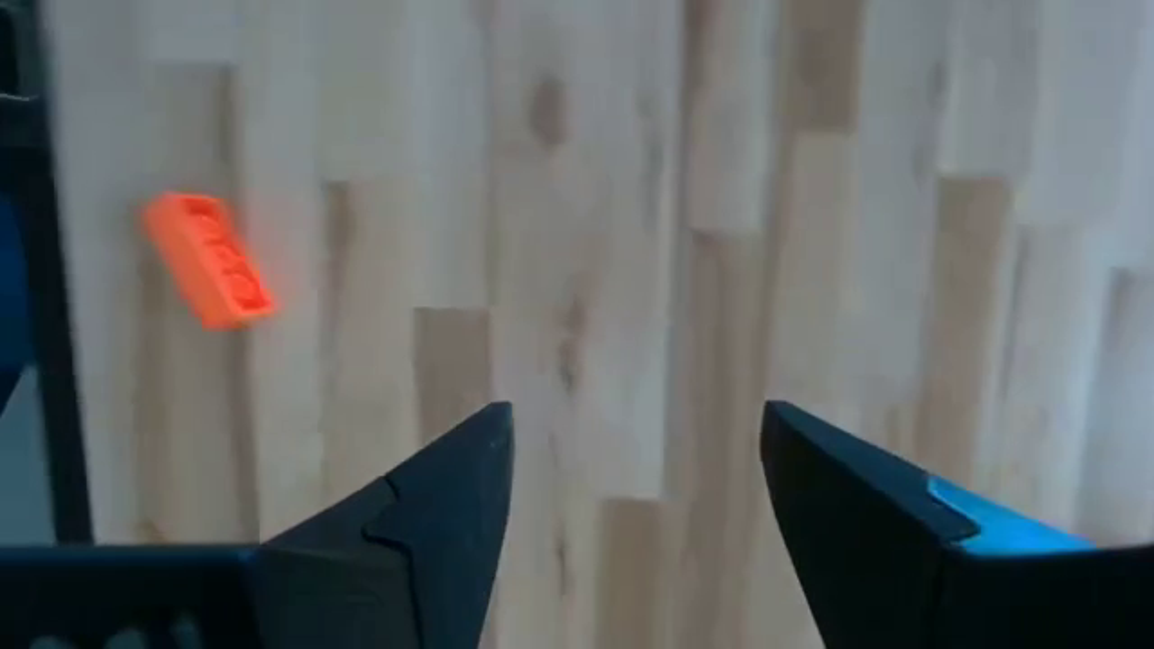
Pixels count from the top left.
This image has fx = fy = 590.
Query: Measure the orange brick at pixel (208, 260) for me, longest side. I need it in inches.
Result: 2.7 inches.
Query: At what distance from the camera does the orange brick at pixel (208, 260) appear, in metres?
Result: 0.272 metres.
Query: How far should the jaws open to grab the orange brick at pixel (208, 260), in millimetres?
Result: 37 millimetres.
